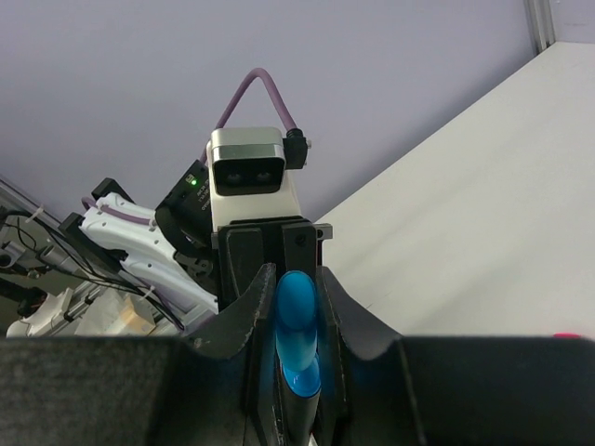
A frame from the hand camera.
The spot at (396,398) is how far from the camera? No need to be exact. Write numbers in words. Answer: Thirty-four millimetres
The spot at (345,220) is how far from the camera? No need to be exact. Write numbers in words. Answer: Seven hundred sixty-five millimetres
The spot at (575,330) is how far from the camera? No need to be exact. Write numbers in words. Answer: Four hundred nine millimetres
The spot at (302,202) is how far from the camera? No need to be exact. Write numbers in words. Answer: Eight hundred twenty-eight millimetres
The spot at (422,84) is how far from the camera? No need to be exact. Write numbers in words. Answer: Seven hundred seventy-two millimetres
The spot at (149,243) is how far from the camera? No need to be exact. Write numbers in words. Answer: Four hundred ten millimetres
